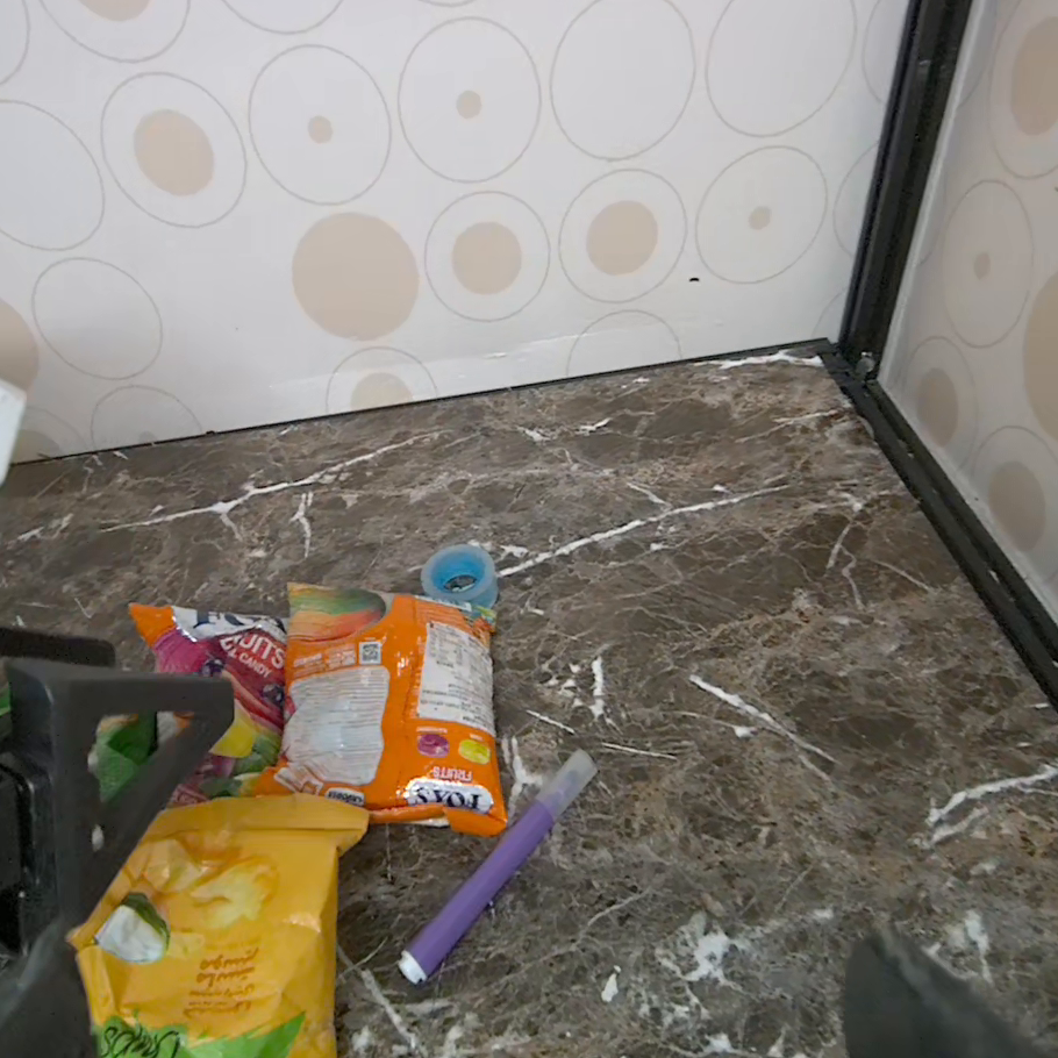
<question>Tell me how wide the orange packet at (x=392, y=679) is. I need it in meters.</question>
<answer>0.112 metres</answer>
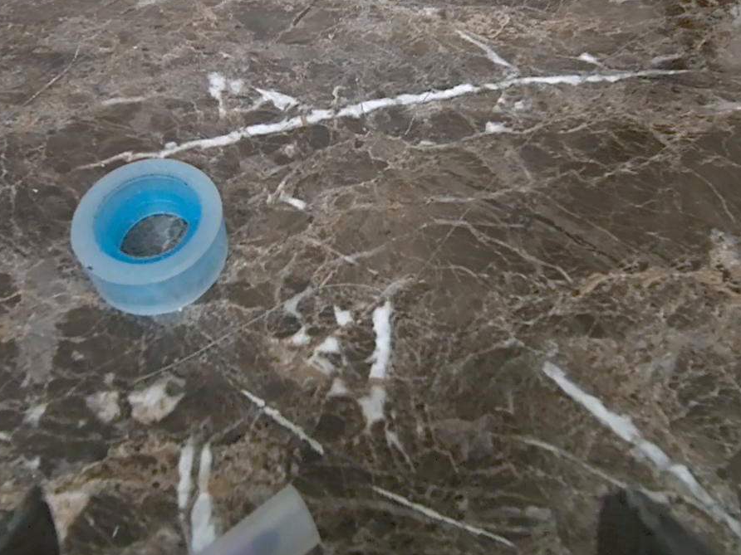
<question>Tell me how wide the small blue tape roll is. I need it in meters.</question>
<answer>0.046 metres</answer>
